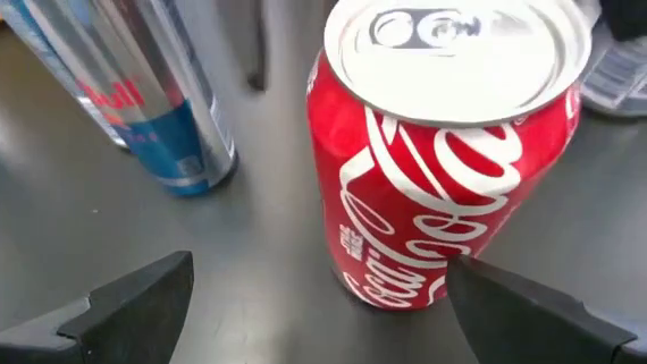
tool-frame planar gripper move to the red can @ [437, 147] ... 2 cm to the right, 4 cm up
